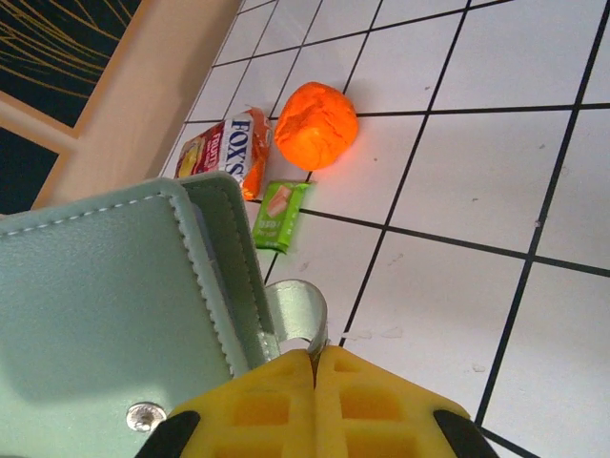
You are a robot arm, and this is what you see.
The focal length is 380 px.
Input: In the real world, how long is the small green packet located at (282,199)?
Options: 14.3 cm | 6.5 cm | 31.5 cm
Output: 6.5 cm
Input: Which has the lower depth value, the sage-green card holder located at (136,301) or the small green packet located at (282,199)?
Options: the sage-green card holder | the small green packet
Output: the sage-green card holder
